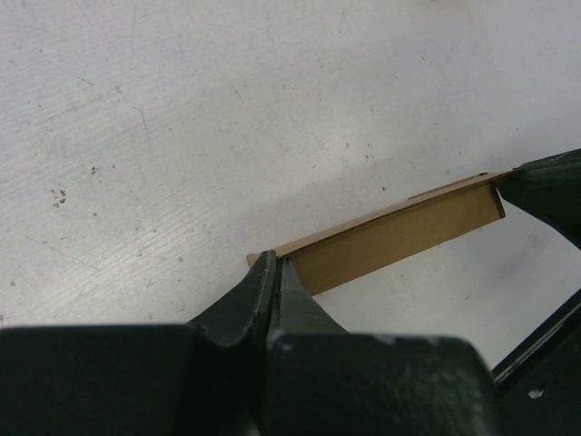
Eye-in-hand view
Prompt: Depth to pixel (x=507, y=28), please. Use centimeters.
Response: 32.7 cm, roughly.

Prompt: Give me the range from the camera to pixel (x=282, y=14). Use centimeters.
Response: It's roughly 27.5 cm from the lens.

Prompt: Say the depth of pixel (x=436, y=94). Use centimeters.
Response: It's 29.7 cm away.

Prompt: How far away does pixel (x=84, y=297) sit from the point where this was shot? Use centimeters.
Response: About 21.4 cm from the camera.

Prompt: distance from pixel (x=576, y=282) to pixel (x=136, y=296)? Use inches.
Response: 13.9 in or so.

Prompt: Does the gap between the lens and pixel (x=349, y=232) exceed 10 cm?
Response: Yes.

